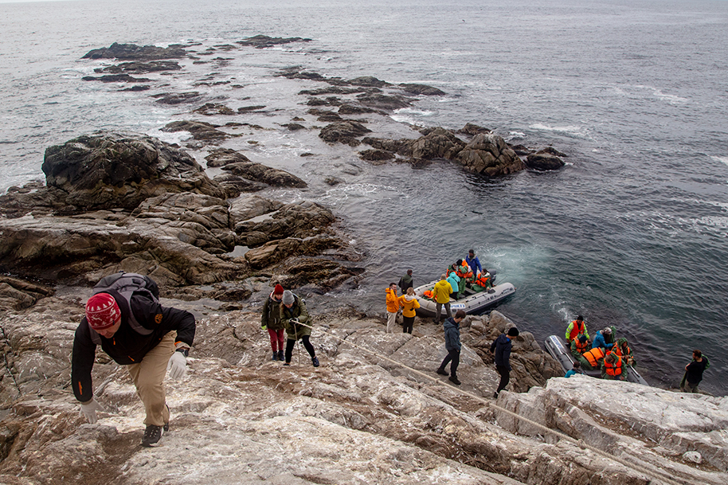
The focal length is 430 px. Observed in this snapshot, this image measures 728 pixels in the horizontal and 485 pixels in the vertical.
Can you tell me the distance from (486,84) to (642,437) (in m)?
57.4

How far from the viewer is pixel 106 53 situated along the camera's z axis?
246 ft

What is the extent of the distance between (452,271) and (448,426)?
12.2 metres

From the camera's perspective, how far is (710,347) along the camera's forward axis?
16244mm

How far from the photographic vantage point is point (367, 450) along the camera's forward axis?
5.11 metres

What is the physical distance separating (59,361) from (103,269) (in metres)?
8.19

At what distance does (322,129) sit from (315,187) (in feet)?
37.7

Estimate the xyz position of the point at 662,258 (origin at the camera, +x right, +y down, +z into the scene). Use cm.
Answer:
(1451, 78, 2137)

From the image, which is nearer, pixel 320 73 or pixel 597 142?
pixel 597 142

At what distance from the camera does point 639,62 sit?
232 ft

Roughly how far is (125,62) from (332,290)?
6840 centimetres

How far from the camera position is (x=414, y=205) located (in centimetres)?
2653

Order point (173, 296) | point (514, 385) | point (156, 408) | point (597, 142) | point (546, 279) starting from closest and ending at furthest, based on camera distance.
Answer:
point (156, 408), point (514, 385), point (173, 296), point (546, 279), point (597, 142)

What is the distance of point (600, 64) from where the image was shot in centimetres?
7067

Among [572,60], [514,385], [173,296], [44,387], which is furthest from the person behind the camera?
[572,60]

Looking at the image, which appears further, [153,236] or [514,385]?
[153,236]

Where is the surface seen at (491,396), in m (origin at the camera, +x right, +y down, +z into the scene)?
(3.05, 3.70, 10.39)

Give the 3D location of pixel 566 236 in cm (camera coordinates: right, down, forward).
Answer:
(1082, -30, 2332)

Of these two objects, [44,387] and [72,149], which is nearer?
[44,387]

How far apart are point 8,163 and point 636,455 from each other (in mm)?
38907

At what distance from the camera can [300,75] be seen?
60.0m

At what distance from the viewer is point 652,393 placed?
7.98 m

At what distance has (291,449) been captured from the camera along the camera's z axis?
16.3ft
